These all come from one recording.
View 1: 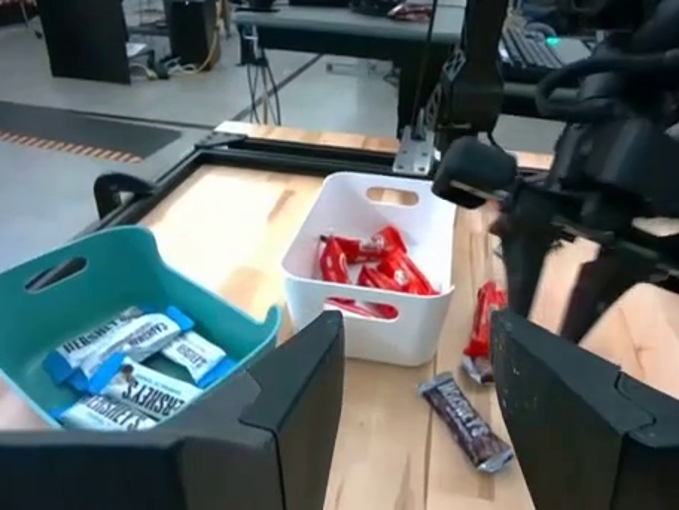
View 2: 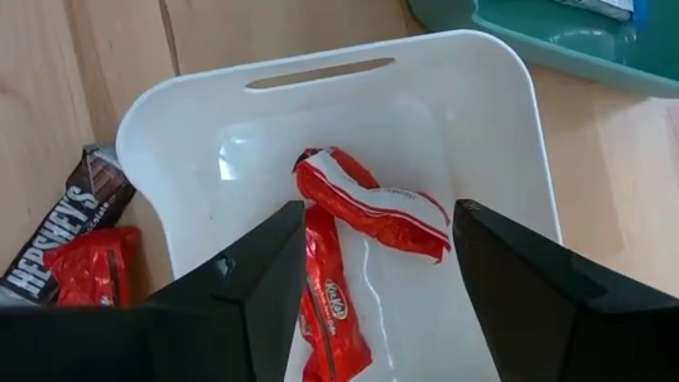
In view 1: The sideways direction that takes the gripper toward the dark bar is right.
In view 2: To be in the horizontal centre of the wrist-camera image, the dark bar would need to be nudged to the right.
